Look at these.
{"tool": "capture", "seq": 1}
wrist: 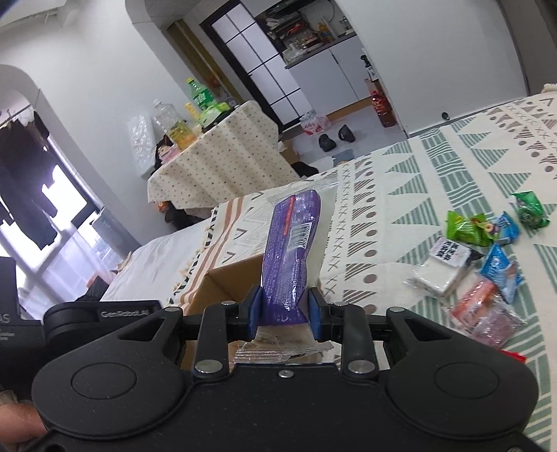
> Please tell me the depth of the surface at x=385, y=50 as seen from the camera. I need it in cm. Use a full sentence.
As far as I can tell, the surface at x=385, y=50 is 111 cm from the camera.
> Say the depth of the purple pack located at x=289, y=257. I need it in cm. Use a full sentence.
The depth of the purple pack located at x=289, y=257 is 14 cm.
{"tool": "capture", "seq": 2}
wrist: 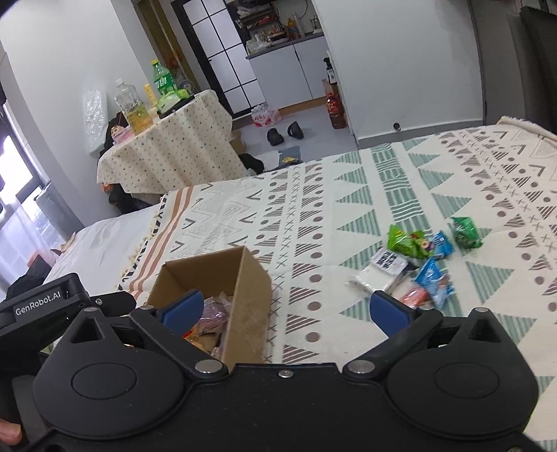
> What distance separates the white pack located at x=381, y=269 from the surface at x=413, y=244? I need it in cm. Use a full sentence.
The distance separating the white pack located at x=381, y=269 and the surface at x=413, y=244 is roughly 7 cm.
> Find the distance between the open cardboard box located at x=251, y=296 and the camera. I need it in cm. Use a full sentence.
The depth at the open cardboard box located at x=251, y=296 is 30 cm.
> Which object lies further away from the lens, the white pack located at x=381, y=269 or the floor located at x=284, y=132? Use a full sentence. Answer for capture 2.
Measured from the camera, the farther of the white pack located at x=381, y=269 and the floor located at x=284, y=132 is the floor.
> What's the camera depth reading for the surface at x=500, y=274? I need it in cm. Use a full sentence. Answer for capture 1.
The camera is separated from the surface at x=500, y=274 by 19 cm.
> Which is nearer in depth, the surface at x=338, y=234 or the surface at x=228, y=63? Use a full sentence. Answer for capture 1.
Of the surface at x=338, y=234 and the surface at x=228, y=63, the one in front from the camera's view is the surface at x=338, y=234.
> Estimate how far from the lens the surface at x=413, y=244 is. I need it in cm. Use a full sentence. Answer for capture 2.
From the lens, the surface at x=413, y=244 is about 34 cm away.
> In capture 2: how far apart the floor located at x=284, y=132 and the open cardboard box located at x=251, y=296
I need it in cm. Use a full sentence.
The distance of the floor located at x=284, y=132 from the open cardboard box located at x=251, y=296 is about 209 cm.
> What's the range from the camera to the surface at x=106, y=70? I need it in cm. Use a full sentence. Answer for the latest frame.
Looking through the camera, the surface at x=106, y=70 is about 122 cm away.
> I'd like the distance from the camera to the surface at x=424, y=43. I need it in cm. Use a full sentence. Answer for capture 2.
The camera is separated from the surface at x=424, y=43 by 103 cm.
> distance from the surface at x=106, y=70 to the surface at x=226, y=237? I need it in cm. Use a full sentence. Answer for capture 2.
Going straight from the surface at x=106, y=70 to the surface at x=226, y=237 covers 171 cm.
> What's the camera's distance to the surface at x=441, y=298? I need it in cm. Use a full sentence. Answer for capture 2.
Along the camera's viewing axis, the surface at x=441, y=298 is 26 cm out.
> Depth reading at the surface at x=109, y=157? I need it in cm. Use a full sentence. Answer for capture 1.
Seen from the camera, the surface at x=109, y=157 lies at a depth of 139 cm.
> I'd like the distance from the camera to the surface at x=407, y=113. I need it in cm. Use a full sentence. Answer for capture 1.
The distance from the camera to the surface at x=407, y=113 is 134 cm.
